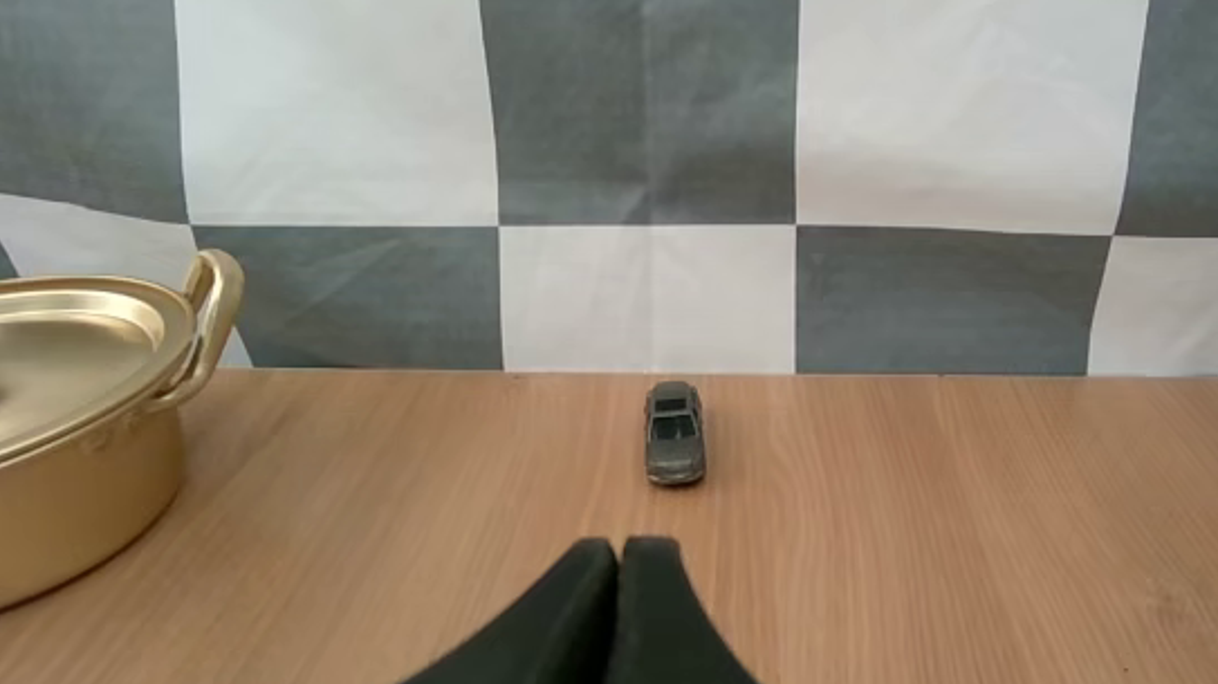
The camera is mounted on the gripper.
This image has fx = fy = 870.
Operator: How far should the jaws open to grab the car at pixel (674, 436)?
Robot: The car at pixel (674, 436): about 0.025m.
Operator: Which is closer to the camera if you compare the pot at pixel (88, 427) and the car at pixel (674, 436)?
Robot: It looks like the pot is nearer.
